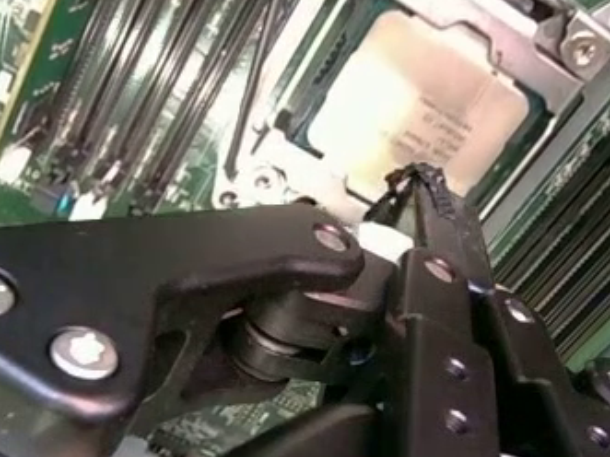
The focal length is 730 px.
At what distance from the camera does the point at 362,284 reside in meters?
0.120

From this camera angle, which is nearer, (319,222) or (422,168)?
(319,222)

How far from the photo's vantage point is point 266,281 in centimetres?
10.4

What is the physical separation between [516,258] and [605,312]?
3.3cm

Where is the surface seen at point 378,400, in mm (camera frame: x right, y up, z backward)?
(10, -23, -94)

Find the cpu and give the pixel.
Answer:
(424, 111)

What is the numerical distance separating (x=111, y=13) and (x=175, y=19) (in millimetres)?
15

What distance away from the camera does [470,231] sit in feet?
0.509

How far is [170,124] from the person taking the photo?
0.617 ft

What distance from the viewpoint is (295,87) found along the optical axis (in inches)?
7.14

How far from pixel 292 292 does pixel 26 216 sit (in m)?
0.124

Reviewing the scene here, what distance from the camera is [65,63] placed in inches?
6.95

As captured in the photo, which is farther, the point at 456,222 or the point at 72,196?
the point at 72,196

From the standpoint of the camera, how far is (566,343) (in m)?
0.209

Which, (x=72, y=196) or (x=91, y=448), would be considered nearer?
(x=91, y=448)

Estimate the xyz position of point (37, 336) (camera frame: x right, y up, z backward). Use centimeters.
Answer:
(-2.6, -1.1, -7.3)

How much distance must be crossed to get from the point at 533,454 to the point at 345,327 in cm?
3.4

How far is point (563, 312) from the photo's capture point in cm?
20.5
